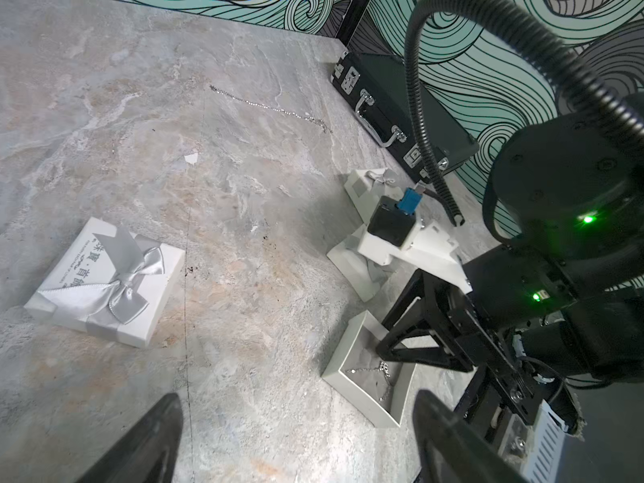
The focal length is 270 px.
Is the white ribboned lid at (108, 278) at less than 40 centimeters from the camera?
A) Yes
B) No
A)
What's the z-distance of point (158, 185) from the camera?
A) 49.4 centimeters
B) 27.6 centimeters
B)
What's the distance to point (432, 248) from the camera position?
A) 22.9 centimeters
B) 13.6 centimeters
A)
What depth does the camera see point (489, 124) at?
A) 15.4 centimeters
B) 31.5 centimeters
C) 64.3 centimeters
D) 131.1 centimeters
C)
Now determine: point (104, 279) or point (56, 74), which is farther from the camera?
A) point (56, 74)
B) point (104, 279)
A)
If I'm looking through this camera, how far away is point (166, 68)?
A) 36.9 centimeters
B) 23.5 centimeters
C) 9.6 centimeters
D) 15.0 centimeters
A)
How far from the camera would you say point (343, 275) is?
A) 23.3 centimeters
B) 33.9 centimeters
B)
